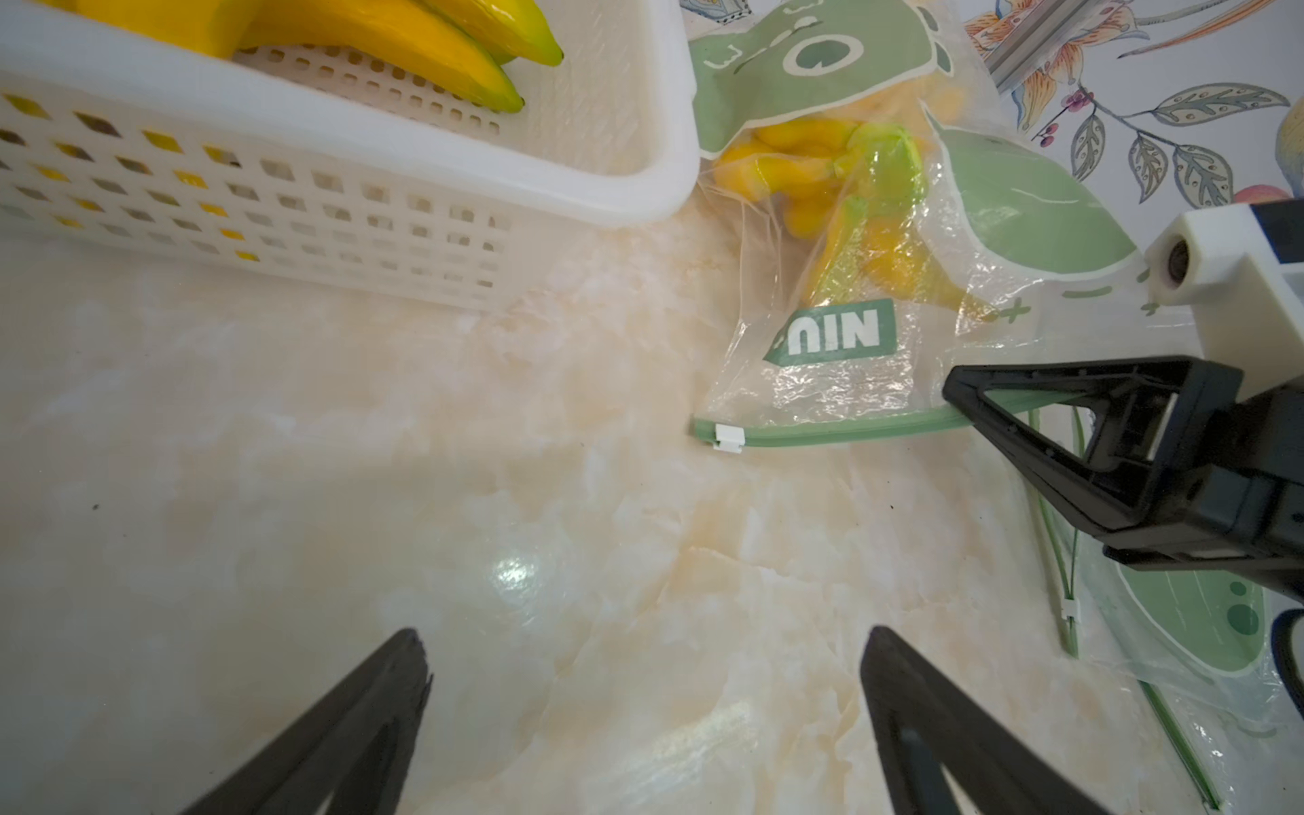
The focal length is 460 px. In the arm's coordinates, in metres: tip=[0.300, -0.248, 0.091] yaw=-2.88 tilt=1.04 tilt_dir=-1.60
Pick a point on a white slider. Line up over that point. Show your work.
White slider: pixel (727, 437)
Going straight down, the gripper lands at: (546, 660)
Error right in the picture ≈ 0.075 m
Error up in the picture ≈ 0.088 m
Picture right, in the arm's axes = (cos(yaw), sin(yaw)) = (cos(-2.88), sin(-2.88)) = (-0.966, -0.259)
Picture up, in the arm's axes = (-sin(yaw), cos(yaw)) = (0.259, -0.966)
Move = error right × picture right + error up × picture up = 0.075 × (-0.966, -0.259) + 0.088 × (0.259, -0.966) = (-0.050, -0.104) m
Goal = tip + move = (0.300, -0.248) + (-0.050, -0.104) = (0.250, -0.352) m
Distance to move = √((-0.050)² + (-0.104)²) = 0.115 m
Lined up before the move (within 0.02 m)? 0.115 ≥ 0.02, so no
